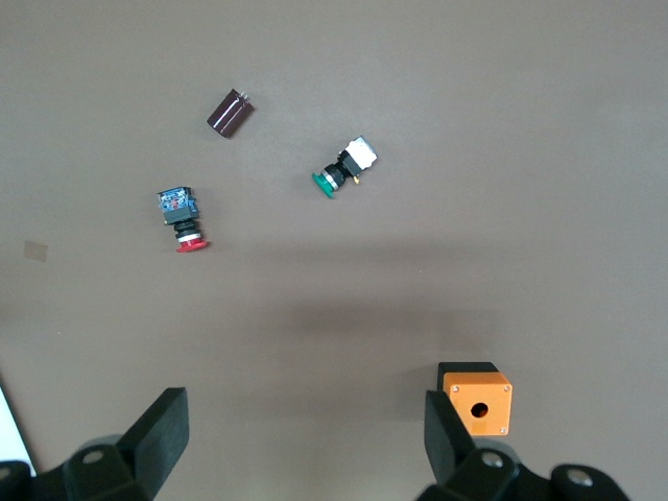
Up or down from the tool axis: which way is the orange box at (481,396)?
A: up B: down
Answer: B
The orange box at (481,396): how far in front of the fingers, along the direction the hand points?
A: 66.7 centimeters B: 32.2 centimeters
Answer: B
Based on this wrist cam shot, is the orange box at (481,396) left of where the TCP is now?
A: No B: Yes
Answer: A
